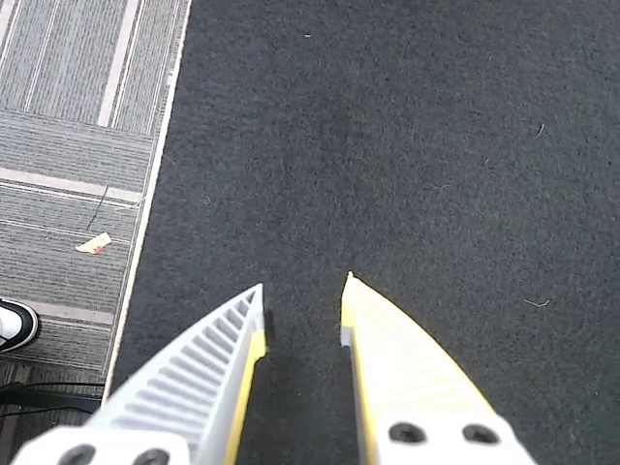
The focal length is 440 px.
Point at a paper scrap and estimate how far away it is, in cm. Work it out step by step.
Position in the image: (93, 245)
Endpoints: (82, 252), (110, 237)
Apparent size = √((110 − 82)² + (252 − 237)²) = 32 px
True size ≈ 6.1 cm
Distance from the camera = focal length × true size ÷ apparent size = 440 × 6.1 ÷ 32 = 83.9 cm
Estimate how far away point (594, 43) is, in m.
0.199
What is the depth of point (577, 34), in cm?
19.9
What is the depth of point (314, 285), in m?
0.171
